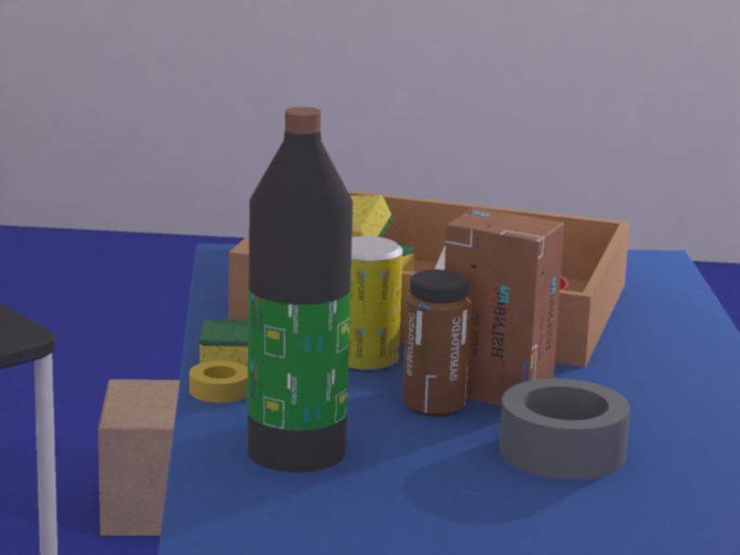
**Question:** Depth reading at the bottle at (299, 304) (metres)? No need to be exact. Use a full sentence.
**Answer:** In this image, the depth of the bottle at (299, 304) is roughly 1.6 meters.

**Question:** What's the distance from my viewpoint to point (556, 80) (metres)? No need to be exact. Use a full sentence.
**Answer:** From where the picture was taken, point (556, 80) is about 4.6 meters away.

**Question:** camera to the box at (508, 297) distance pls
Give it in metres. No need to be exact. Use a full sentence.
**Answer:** From the viewpoint of this photo, the box at (508, 297) is 1.7 meters away.

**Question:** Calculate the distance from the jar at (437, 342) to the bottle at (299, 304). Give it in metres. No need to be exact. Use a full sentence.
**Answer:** Measured point to point, the jar at (437, 342) and the bottle at (299, 304) are 0.2 meters apart.

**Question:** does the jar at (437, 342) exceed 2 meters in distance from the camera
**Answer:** No.

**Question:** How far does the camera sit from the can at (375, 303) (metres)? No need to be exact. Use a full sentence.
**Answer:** The distance from the camera to the can at (375, 303) is 1.8 meters.

